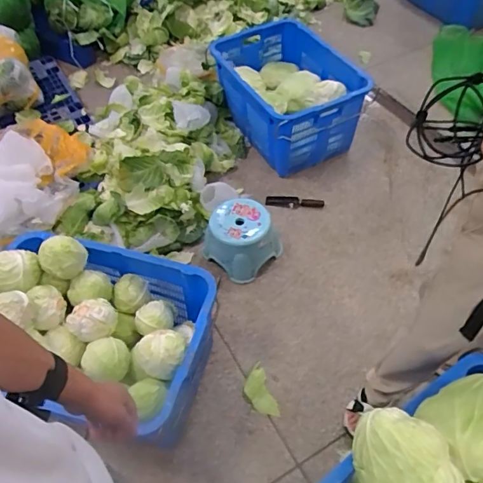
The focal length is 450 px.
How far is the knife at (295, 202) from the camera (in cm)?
188.2
